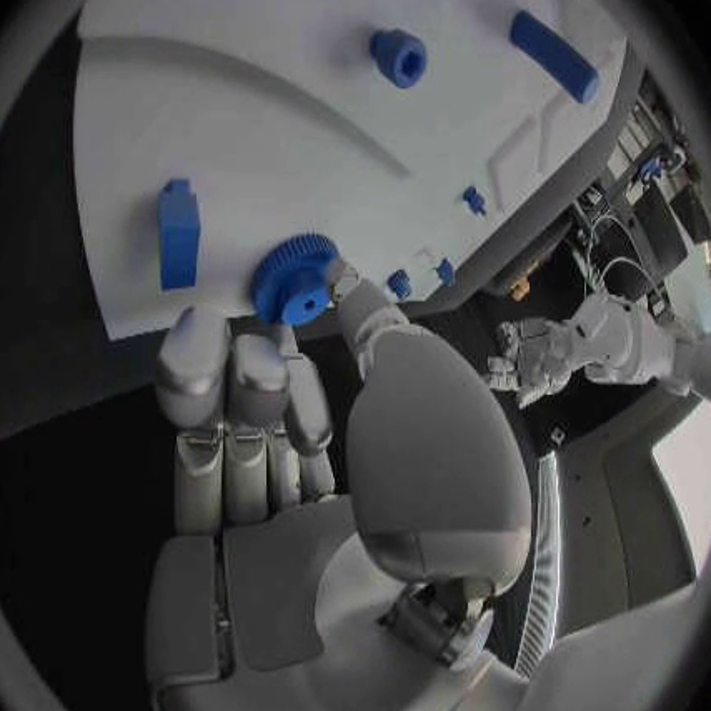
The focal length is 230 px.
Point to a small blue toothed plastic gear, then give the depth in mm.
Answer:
(293, 280), 118 mm

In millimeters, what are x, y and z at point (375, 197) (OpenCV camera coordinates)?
(13, -74, 120)

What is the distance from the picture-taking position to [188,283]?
2.41 inches

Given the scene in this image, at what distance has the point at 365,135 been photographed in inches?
3.28

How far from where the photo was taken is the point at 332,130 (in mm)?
74

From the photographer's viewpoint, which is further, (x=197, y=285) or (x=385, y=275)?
(x=385, y=275)

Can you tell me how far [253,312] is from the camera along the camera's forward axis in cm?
14.5

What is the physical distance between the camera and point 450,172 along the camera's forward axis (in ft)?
0.430

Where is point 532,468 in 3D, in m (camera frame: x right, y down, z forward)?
(1.895, 0.921, 1.855)

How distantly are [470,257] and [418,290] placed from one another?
12.1 centimetres

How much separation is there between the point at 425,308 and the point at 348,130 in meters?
0.404

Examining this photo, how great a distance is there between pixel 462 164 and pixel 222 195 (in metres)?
0.151

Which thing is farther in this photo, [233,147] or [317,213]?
[317,213]

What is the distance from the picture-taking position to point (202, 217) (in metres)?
0.071

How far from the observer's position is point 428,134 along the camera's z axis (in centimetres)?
9.5

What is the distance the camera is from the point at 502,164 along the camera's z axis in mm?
136
